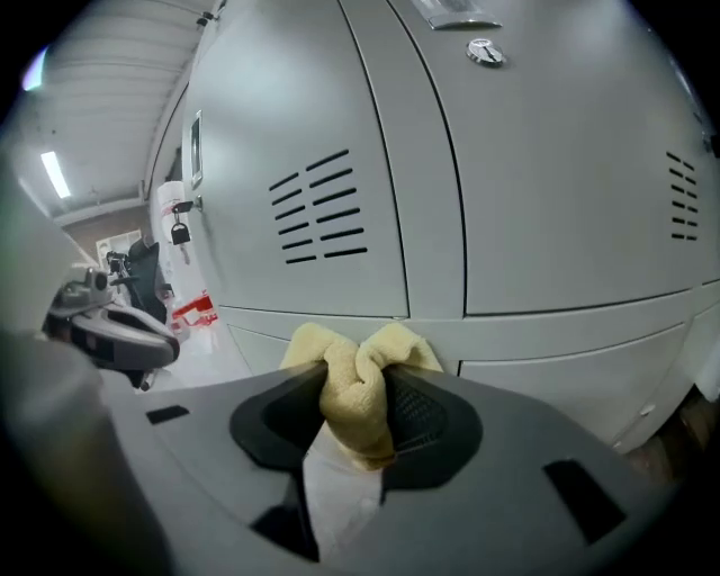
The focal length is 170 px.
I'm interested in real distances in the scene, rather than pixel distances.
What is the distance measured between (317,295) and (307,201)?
0.062m

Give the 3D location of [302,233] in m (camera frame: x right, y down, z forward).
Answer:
(-0.038, -0.032, 0.104)

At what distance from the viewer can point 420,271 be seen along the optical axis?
0.083 metres

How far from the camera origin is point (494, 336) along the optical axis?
7.6cm

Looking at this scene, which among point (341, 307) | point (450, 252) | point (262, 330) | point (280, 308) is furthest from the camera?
point (262, 330)

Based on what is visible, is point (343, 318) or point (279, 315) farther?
point (279, 315)

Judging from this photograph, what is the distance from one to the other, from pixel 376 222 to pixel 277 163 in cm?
8.3

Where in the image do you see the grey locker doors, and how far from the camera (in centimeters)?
(370, 203), 8.1 centimeters

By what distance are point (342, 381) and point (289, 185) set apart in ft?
0.400

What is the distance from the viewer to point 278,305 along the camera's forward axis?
13.9cm

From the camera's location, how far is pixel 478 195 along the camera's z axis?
0.199 ft

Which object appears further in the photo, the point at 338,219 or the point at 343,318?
the point at 343,318

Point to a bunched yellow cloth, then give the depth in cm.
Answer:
[358,378], 8.3 cm

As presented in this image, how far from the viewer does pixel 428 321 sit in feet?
0.292

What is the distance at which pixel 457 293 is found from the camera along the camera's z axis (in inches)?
3.08

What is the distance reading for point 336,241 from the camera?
0.096m

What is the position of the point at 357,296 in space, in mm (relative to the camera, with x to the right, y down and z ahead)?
(-2, 8, 103)

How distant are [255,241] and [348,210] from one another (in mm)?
89

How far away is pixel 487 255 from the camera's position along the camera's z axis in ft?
0.220
